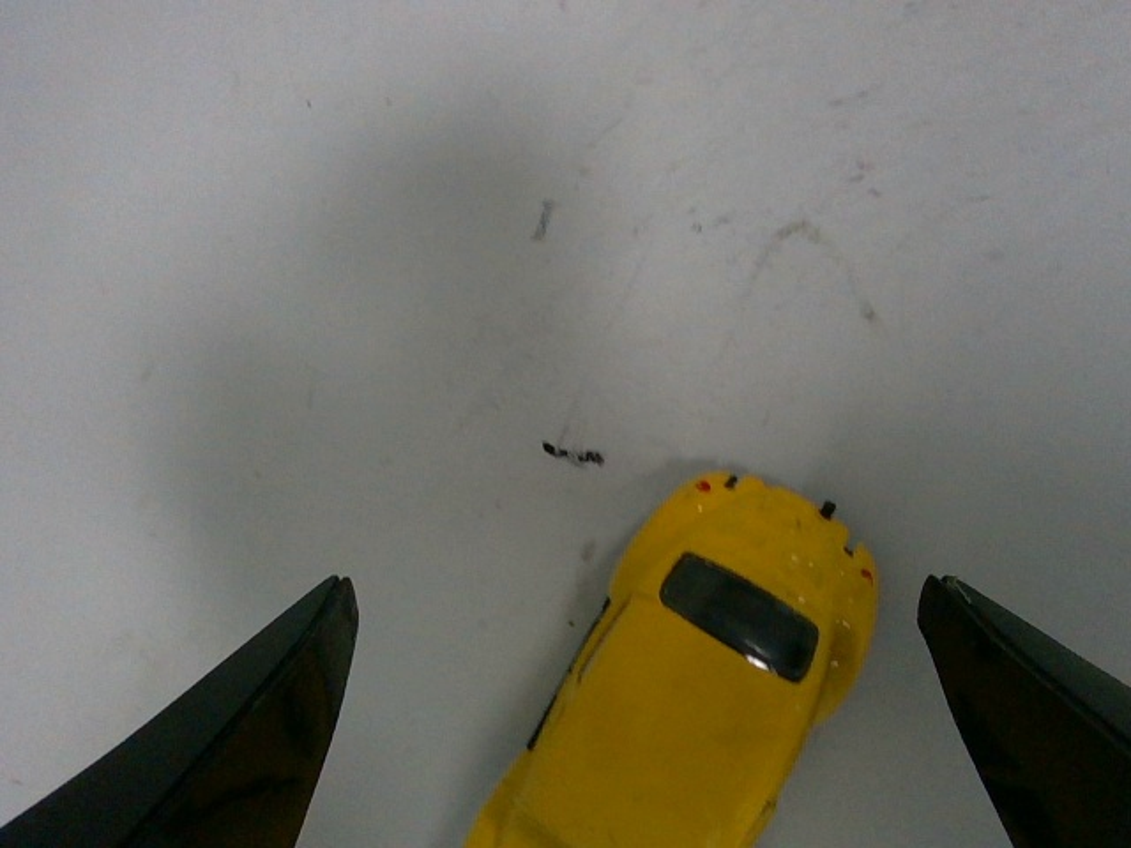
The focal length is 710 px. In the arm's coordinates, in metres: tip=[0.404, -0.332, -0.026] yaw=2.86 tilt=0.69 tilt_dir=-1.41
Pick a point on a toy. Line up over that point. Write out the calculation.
Toy: at (698, 691)
Going straight down, the gripper lands at: (654, 570)
Gap right in the picture ≈ 0.008 m
Gap up in the picture ≈ -0.018 m
Picture right, in the arm's axes = (cos(yaw), sin(yaw)) = (cos(2.86), sin(2.86)) = (-0.961, 0.278)
Picture up, in the arm's axes = (-sin(yaw), cos(yaw)) = (-0.278, -0.961)
Move = gap right * picture right + gap up * picture up = 0.008 * (-0.961, 0.278) + (-0.018) * (-0.278, -0.961) = (-0.003, 0.020) m
New position = tip + move = (0.404, -0.332) + (-0.003, 0.020) = (0.401, -0.312) m
Distance to move = sqrt((-0.003)^2 + 0.020^2) = 0.02022 m
Lined up before the move (within 0.02 m)? 0.02022 >= 0.02, so no
